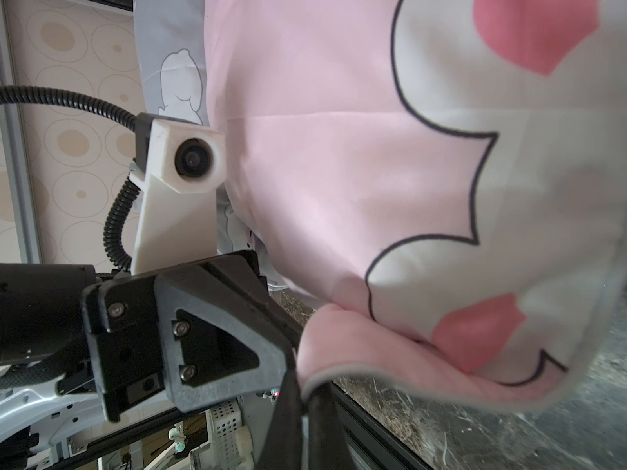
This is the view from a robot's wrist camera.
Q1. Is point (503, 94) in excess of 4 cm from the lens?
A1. Yes.

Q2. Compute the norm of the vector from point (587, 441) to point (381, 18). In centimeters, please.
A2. Approximately 22 cm.

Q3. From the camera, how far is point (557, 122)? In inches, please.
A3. Approximately 3 in.

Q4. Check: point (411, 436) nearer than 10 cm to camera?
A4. No.

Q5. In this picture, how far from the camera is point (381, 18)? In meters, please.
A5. Approximately 0.08 m.

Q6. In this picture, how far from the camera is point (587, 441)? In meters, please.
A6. Approximately 0.14 m.

